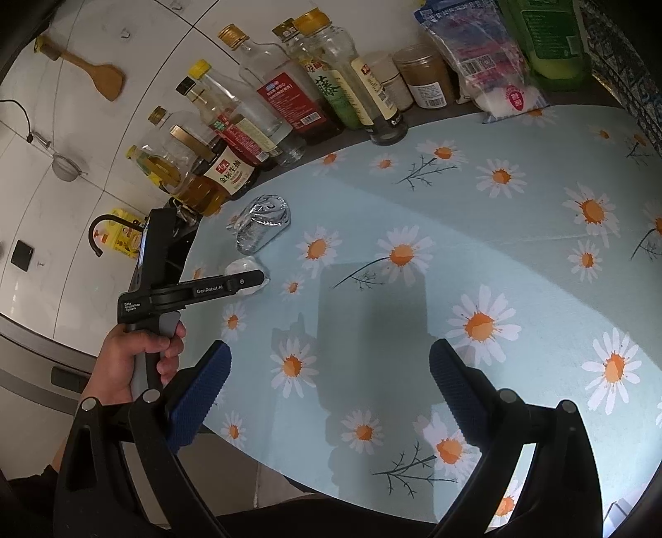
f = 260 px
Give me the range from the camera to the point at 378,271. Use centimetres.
24.1 centimetres.
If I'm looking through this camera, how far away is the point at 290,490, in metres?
1.008 metres.
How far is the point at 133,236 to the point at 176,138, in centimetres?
60.1 centimetres.
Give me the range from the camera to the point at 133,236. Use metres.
0.725 metres.
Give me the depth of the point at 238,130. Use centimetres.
36.8 centimetres.
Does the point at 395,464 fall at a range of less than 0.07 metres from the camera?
Nope.
